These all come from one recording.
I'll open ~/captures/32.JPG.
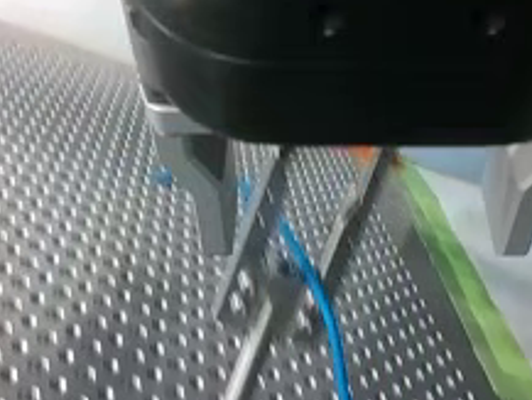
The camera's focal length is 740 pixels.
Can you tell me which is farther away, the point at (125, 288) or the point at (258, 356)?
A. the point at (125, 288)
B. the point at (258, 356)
A. the point at (125, 288)
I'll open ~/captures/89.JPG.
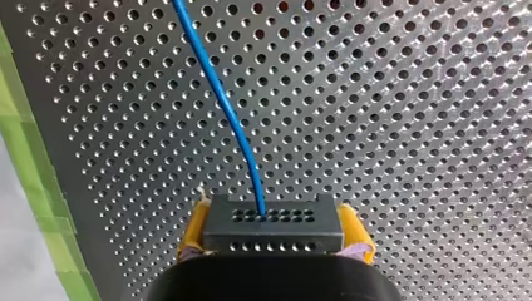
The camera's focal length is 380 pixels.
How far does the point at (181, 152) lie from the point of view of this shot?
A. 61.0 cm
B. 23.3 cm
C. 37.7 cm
C. 37.7 cm
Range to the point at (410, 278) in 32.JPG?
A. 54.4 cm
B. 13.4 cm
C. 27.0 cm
A. 54.4 cm
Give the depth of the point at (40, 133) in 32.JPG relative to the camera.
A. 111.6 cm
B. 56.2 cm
B. 56.2 cm
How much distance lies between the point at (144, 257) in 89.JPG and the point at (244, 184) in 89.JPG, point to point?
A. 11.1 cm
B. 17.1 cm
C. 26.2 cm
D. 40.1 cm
B. 17.1 cm
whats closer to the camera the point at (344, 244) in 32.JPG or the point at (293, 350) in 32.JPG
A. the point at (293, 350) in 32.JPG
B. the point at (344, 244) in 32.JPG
B. the point at (344, 244) in 32.JPG
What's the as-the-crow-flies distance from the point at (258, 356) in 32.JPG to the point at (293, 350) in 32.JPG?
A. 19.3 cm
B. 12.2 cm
A. 19.3 cm
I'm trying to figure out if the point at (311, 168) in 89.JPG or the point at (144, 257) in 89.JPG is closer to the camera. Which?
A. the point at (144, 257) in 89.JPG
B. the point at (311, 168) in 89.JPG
B. the point at (311, 168) in 89.JPG
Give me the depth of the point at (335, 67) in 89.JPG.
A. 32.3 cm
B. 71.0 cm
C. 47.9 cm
A. 32.3 cm
